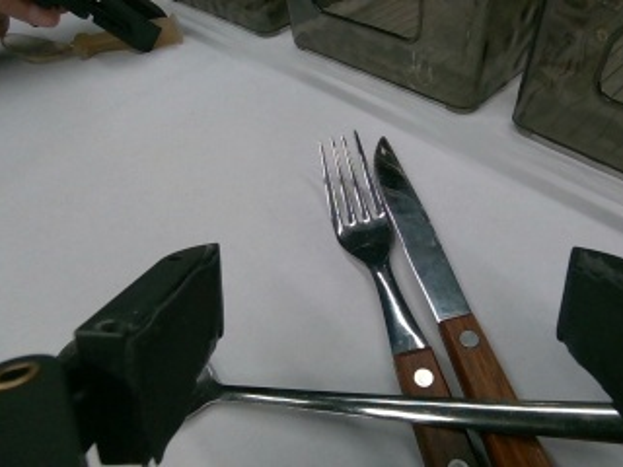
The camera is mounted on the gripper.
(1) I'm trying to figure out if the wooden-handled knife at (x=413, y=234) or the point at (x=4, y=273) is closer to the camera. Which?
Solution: wooden-handled knife at (x=413, y=234)
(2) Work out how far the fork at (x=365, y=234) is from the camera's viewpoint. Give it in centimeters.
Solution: 18
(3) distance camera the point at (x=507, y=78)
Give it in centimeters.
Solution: 23
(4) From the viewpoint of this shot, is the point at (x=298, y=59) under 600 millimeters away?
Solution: yes
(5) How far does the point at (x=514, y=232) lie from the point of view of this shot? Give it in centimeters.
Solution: 17
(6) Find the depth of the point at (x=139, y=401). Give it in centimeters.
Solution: 6
